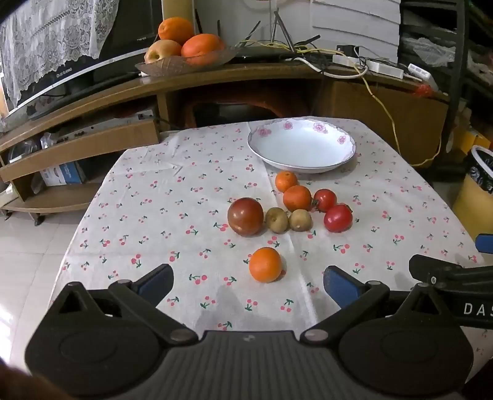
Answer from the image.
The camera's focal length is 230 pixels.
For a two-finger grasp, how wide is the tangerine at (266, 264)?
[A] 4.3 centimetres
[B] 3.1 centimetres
B
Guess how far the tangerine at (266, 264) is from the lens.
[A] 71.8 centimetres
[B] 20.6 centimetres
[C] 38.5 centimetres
B
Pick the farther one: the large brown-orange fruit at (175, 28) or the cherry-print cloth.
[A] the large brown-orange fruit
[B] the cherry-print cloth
A
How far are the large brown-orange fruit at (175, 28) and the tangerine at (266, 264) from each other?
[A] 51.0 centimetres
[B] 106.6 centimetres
A
